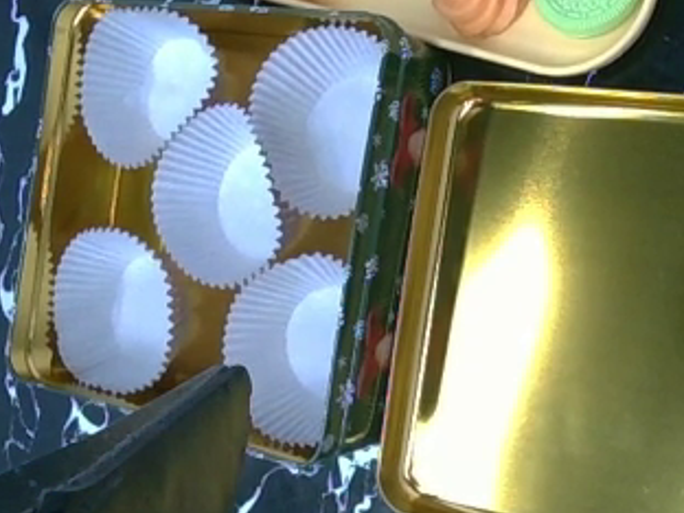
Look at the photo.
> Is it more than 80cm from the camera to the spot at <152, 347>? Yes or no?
no
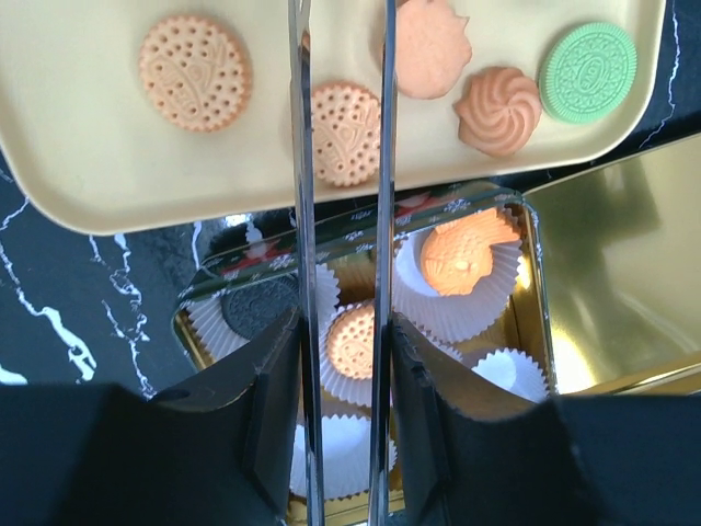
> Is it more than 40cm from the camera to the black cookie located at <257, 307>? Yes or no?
no
